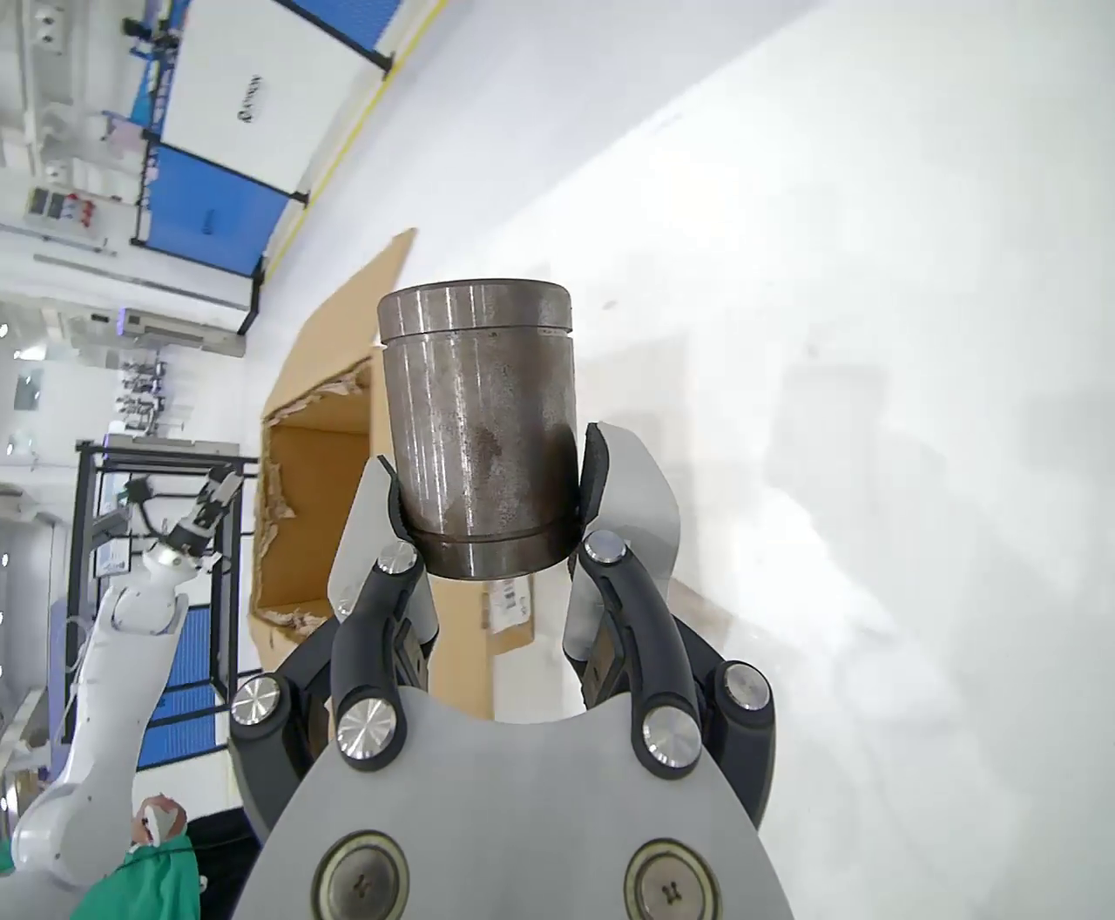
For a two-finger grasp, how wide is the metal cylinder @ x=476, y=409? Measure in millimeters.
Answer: 47 mm
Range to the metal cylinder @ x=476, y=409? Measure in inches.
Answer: 4 in
